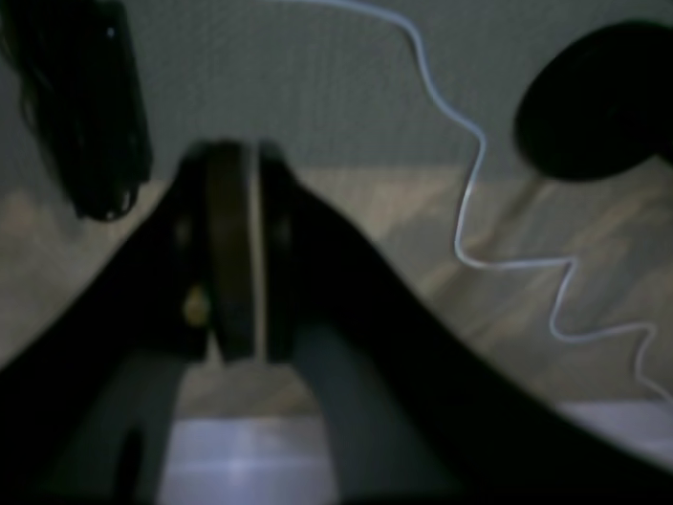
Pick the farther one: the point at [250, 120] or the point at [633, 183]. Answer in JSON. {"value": "point at [633, 183]"}
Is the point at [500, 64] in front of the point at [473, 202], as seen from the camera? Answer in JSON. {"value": true}
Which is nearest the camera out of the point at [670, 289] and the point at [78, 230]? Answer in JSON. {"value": "point at [78, 230]"}
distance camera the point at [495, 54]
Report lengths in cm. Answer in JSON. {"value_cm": 69.2}
